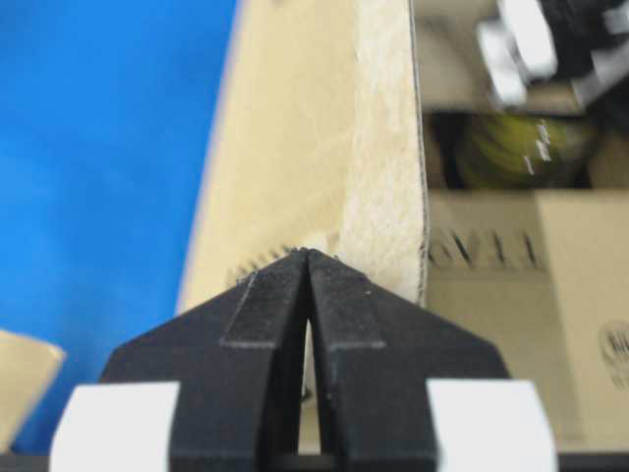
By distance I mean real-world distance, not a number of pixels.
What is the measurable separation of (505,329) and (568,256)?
0.138 ft

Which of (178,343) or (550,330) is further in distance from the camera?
(550,330)

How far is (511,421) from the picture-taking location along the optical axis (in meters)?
0.080

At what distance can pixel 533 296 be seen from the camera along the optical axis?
228 mm

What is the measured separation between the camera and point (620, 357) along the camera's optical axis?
217mm

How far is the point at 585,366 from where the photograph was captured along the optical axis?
0.215 metres

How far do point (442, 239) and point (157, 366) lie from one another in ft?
0.553

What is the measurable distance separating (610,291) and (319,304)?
0.153 metres

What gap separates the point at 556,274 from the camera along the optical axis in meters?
0.234

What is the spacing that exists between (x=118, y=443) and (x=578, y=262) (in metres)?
0.202

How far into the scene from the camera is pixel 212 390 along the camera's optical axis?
0.084 meters

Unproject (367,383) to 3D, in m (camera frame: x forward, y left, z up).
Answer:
(0.087, -0.008, -0.019)

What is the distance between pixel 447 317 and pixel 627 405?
0.064 metres

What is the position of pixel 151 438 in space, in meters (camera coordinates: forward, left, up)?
(0.078, 0.019, -0.024)

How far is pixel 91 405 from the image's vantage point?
0.081 metres

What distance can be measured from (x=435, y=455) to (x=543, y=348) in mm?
153

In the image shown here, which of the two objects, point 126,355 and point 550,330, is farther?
point 550,330

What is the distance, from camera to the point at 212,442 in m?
0.078

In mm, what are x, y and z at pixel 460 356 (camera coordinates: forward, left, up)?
(92, -22, -16)

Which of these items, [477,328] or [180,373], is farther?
[477,328]

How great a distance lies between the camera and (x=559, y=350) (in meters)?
0.217
